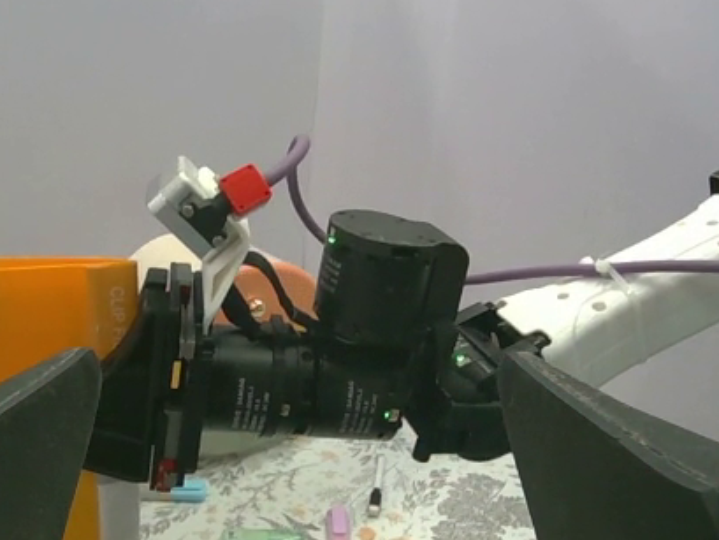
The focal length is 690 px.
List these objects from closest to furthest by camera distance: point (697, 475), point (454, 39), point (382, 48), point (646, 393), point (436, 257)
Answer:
1. point (697, 475)
2. point (436, 257)
3. point (646, 393)
4. point (454, 39)
5. point (382, 48)

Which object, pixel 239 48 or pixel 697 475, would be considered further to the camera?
pixel 239 48

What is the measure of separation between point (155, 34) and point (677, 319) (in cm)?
73.1

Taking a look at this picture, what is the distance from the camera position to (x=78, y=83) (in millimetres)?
816

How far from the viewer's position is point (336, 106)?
3.705ft

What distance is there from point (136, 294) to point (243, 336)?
57 millimetres

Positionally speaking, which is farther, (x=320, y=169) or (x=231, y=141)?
(x=320, y=169)

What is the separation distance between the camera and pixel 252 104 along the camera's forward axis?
3.429ft

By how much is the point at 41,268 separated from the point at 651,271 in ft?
1.089

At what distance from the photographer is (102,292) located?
1.056 ft

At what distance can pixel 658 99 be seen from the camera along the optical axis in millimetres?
833

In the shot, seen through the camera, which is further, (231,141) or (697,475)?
(231,141)

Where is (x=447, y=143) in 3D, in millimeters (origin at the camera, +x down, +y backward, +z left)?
(-184, -1019, -126)

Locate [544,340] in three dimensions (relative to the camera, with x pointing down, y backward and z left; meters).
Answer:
(0.039, -0.389, -0.101)

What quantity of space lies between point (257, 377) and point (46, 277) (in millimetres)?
110

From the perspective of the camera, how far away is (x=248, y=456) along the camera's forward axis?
0.850 metres

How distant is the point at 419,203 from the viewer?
3.504 feet

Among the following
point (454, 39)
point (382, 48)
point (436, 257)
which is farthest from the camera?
point (382, 48)

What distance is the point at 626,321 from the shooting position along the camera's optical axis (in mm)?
406

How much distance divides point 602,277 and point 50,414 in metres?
0.360

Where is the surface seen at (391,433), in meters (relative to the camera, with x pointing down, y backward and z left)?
(0.086, -0.364, -0.016)

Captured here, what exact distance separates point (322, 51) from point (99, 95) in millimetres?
411

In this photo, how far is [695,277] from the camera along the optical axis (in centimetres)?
41.5
